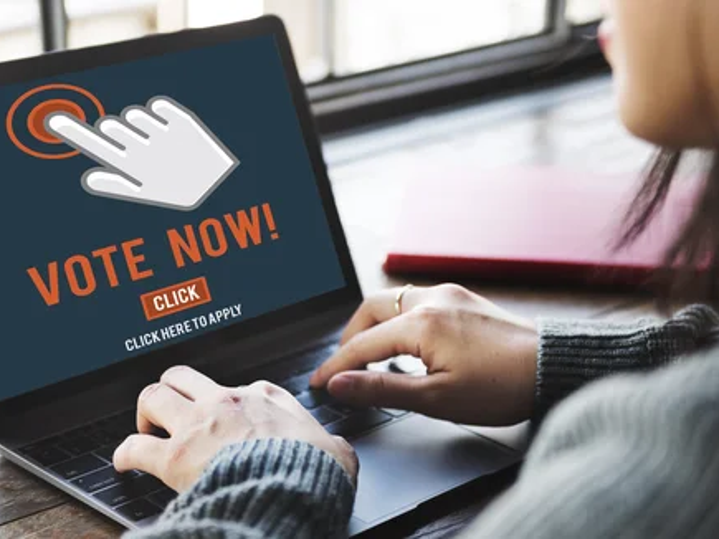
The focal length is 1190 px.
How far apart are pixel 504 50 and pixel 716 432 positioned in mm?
1677

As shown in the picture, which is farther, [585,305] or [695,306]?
[585,305]

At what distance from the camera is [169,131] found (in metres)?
1.09

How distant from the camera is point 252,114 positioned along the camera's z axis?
1.14 metres

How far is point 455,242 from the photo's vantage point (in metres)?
1.30

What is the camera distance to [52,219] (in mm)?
1008

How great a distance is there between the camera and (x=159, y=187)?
107 cm

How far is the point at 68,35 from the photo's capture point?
1686mm

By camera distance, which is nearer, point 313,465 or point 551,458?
point 551,458

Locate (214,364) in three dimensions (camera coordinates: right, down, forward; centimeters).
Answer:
(-13, 8, 106)

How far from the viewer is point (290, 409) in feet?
2.94

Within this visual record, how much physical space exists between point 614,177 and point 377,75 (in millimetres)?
564

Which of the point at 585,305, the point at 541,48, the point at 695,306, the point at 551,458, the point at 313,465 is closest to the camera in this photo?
the point at 551,458

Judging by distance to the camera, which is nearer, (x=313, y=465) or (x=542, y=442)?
(x=542, y=442)

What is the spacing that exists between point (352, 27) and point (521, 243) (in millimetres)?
3135

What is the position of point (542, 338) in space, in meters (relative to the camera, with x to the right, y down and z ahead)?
(0.15, 0.06, 0.98)

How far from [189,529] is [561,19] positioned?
5.68 ft

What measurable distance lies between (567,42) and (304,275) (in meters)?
1.24

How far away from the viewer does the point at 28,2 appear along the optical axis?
1.72 m

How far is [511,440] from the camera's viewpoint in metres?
0.95

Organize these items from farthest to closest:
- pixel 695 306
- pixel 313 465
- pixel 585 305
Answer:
1. pixel 585 305
2. pixel 695 306
3. pixel 313 465

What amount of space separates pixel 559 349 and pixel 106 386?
14.9 inches

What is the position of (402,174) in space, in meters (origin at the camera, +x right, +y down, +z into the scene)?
(0.06, -0.13, 1.60)
